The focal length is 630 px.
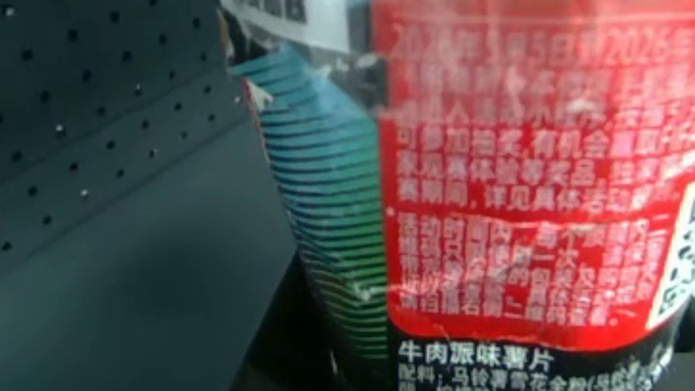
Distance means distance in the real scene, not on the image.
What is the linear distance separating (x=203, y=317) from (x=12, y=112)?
13.9 cm

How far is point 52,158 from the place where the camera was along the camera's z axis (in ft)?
1.17

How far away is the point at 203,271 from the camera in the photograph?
354 millimetres

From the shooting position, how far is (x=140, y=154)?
395mm

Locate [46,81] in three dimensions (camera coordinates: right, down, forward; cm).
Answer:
(-15.2, -5.8, 33.4)

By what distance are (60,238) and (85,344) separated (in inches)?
3.07

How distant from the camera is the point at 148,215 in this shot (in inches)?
15.03

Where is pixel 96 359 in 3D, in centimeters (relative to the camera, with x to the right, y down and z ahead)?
(-12.0, 7.9, 31.5)

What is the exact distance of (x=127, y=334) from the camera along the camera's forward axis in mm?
325

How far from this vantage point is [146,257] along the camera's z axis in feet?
1.18

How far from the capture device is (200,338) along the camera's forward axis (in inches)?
12.81

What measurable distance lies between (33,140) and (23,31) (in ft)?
0.19

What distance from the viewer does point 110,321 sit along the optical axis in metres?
0.33

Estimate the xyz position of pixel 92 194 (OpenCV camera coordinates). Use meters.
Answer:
(-0.148, -0.001, 0.384)

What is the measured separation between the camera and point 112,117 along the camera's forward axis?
0.37 m
